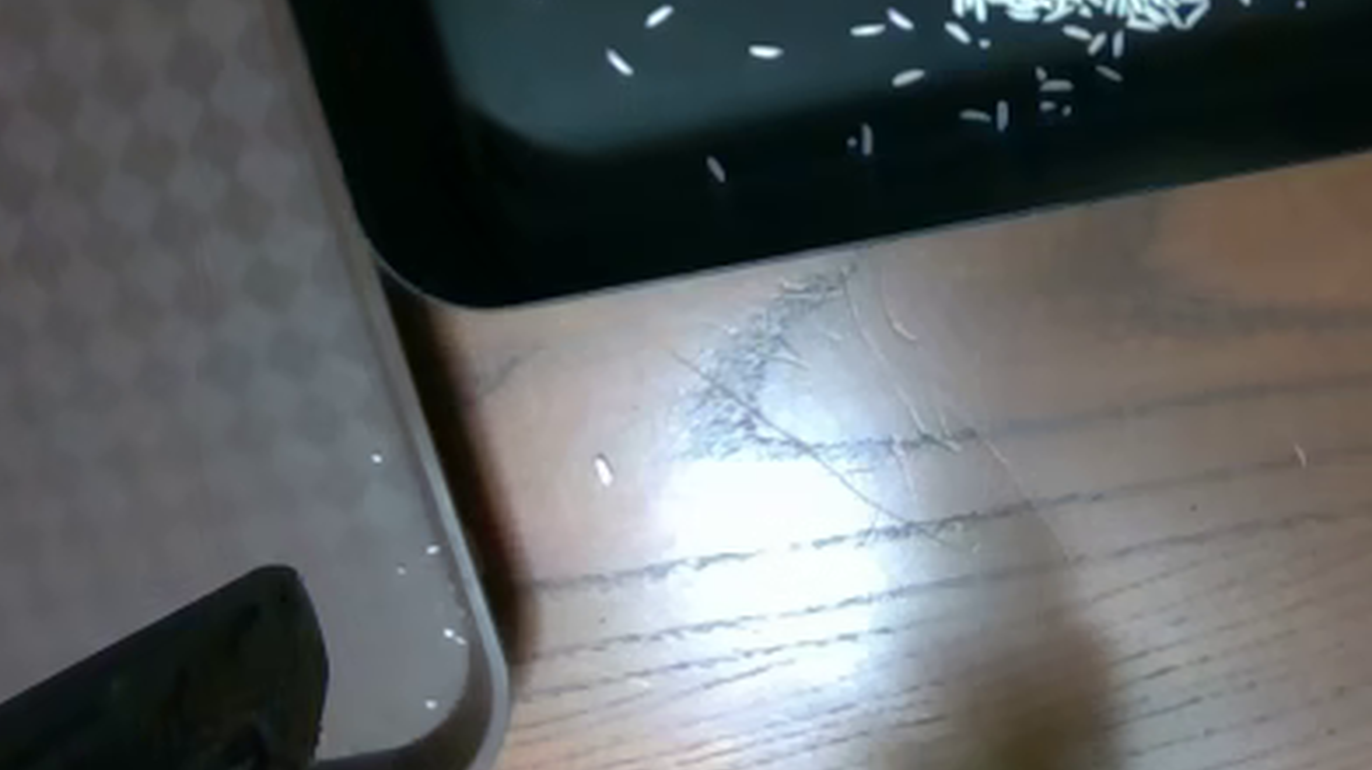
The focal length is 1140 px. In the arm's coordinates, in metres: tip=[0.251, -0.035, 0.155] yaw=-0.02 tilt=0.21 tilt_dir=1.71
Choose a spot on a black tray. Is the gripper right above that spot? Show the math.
Black tray: pixel (530, 180)
Where the gripper would land: (886, 232)
Gap right in the image ≈ -0.081 m
Gap up in the image ≈ 0.012 m
Image right, in the arm's axes = (cos(yaw), sin(yaw)) = (cos(-0.02), sin(-0.02)) = (1.000, -0.020)
Image up, in the arm's axes = (-sin(yaw), cos(yaw)) = (0.020, 1.000)
Move = gap right × image right + gap up × image up = -0.081 × (1.000, -0.020) + 0.012 × (0.020, 1.000) = (-0.081, 0.014) m
New position = tip + move = (0.251, -0.035) + (-0.081, 0.014) = (0.170, -0.021) m
Length of the move = √((-0.081)² + 0.014²) = 0.082 m
Lined up (within 0.02 m)? 0.082 ≥ 0.02, so no
